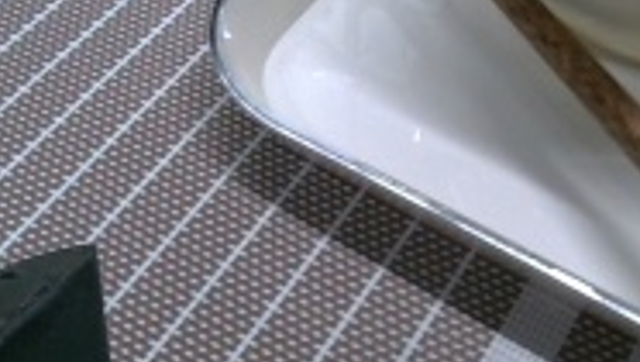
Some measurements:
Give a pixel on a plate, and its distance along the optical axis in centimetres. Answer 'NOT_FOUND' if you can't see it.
(x=411, y=94), 16.3 centimeters
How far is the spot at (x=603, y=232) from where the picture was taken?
14.3 centimeters
